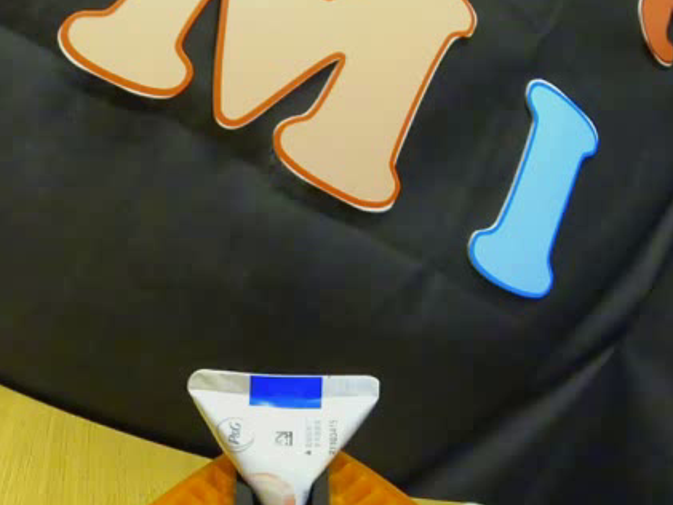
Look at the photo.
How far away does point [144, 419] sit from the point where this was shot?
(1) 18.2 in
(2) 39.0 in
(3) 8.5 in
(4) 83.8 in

1

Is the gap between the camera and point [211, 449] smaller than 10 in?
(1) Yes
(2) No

2

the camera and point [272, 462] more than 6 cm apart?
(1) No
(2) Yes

2

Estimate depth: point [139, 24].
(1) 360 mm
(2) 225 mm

1

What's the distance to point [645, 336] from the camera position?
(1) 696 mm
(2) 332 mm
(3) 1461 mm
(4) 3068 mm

1

